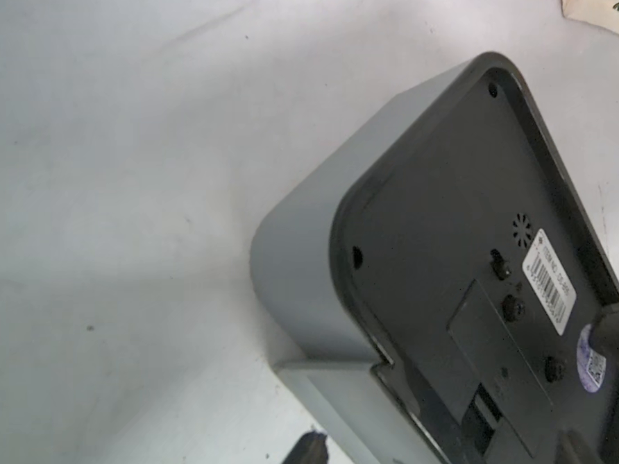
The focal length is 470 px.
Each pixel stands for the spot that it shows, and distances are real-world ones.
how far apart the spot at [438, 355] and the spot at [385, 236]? Roughly 33 millimeters.
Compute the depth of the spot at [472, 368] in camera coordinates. Roughly 125 millimeters.
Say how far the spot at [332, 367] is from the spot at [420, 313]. Roughly 24 millimeters.
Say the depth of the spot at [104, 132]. Roughly 116 millimeters.
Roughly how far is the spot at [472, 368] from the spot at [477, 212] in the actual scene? Roughly 41 millimeters.
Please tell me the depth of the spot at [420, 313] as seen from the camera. Roughly 117 millimeters.
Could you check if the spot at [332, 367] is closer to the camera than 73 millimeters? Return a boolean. False
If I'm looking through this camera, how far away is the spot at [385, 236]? Roughly 113 millimeters.
